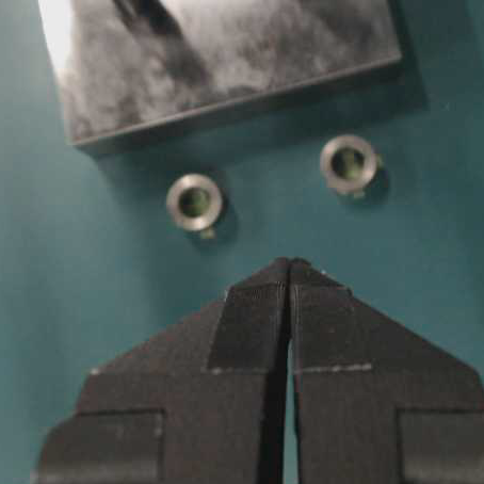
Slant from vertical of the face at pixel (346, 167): 71°
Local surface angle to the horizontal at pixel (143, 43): 2°
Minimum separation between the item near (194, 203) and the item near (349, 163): 2 in
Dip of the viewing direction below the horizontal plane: 76°
